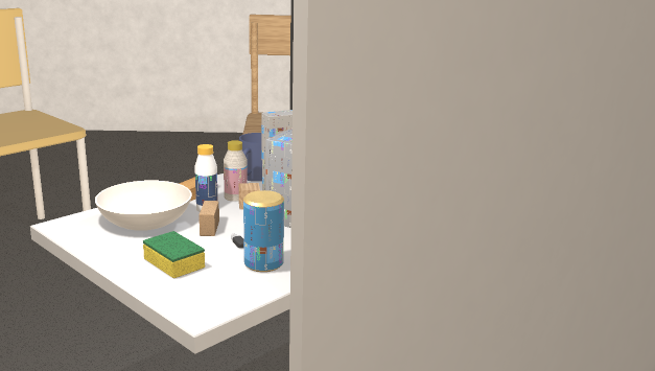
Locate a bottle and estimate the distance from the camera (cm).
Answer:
(206, 176), 136.7 cm

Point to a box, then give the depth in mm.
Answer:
(209, 217), 1280 mm

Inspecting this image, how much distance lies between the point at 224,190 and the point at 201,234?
194 millimetres

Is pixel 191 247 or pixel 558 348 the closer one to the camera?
pixel 191 247

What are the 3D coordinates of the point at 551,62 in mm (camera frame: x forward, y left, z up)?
(1048, -334, 185)

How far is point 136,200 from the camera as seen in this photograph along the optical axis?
1.393 metres

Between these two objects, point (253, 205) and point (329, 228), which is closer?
point (329, 228)

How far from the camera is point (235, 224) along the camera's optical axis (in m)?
1.348

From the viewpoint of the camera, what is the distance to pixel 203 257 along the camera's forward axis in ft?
3.825

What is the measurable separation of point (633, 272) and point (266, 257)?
0.923 m

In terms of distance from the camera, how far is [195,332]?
3.256 feet

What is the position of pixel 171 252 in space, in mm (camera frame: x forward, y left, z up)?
(1147, 251, -108)

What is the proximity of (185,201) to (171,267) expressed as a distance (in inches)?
9.98

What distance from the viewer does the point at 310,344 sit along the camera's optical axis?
0.809 m

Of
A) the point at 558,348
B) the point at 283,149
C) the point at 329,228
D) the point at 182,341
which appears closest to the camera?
the point at 329,228

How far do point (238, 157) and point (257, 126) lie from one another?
1.254 metres

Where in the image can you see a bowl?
[143, 202]

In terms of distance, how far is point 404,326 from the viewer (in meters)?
0.946

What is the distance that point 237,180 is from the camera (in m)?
1.441

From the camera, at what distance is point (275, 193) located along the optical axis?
116.6 cm

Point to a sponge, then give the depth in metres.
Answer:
(173,254), 1.140 metres
